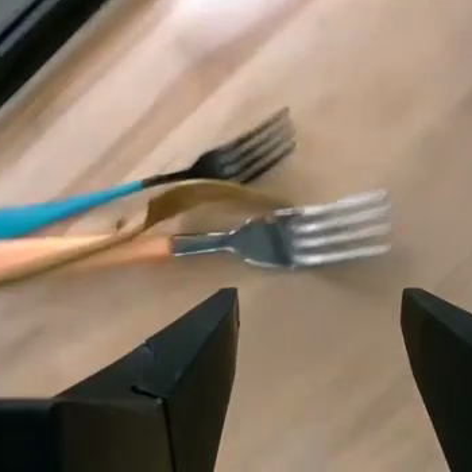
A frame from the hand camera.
**In the camera's image, would moving the salmon-handled silver fork at (x=255, y=236) straight to the right head it toward the teal-handled dark fork at (x=128, y=193)?**
no

**Viewing this image upside down (turned, not mirrored), which side of the salmon-handled silver fork at (x=255, y=236) is the teal-handled dark fork at (x=128, y=193) on, right or left?**
right

